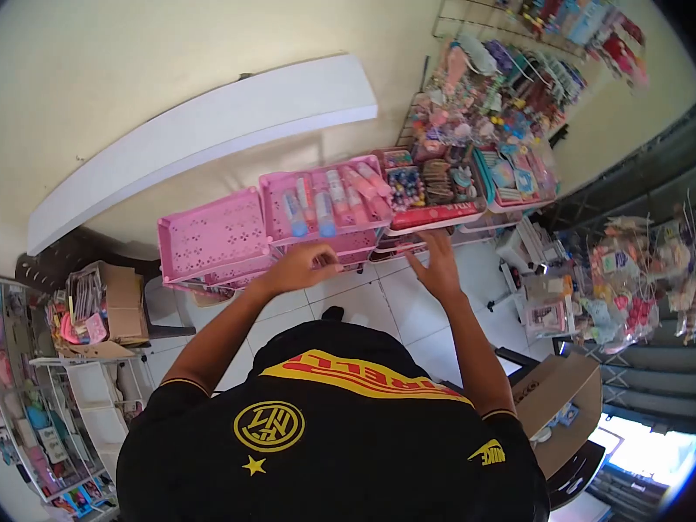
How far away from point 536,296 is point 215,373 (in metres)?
1.093

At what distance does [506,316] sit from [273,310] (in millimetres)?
1355

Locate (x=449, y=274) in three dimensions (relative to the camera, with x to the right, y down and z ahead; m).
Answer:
(0.201, 0.028, 0.504)

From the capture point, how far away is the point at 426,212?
0.808m

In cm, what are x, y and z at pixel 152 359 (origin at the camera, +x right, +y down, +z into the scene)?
(-119.2, 62.2, 124.8)

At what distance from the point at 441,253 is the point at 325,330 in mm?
361

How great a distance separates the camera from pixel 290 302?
1358 millimetres

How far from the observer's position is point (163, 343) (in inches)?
52.23

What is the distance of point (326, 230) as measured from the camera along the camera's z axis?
0.590 meters

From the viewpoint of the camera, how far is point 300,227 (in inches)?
23.04

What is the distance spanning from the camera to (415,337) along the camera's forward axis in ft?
4.564

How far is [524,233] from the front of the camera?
1.241 m

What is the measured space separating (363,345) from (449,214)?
48.8cm

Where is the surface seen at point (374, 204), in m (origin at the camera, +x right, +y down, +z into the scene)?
(0.062, -0.129, 0.601)

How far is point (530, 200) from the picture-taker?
0.817 m

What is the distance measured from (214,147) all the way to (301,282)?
301mm

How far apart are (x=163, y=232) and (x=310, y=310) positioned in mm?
893

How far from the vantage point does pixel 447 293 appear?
0.494 m
